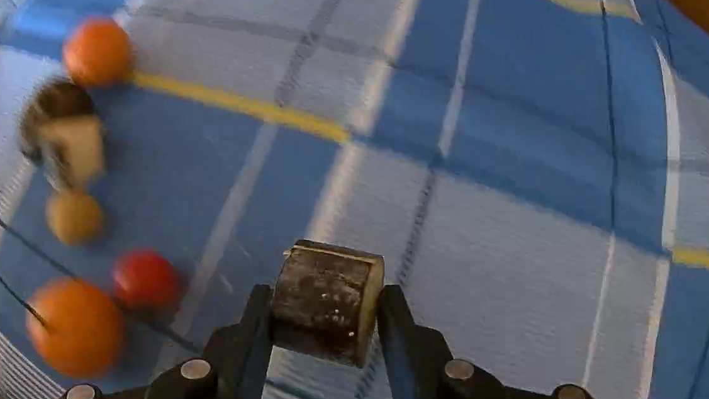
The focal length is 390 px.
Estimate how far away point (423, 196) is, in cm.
16.0
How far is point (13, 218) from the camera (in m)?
0.17
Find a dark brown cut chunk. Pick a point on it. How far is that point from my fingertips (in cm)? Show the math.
Where the fingertips would meet: pixel (329, 299), depth ≈ 12.9 cm
Dark brown cut chunk: pixel (325, 303), depth ≈ 10.1 cm
Ahead = object depth - fingertip depth = 10.1 - 12.9 = -2.8 cm
Right of the fingertips ≈ -0.1 cm
Down from the fingertips ≈ -0.7 cm
Total distance = sqrt(ahead^2 + right^2 + down^2) = sqrt((-2.8)^2 + (-0.1)^2 + (-0.7)^2) = 2.9 cm
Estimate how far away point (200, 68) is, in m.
0.19
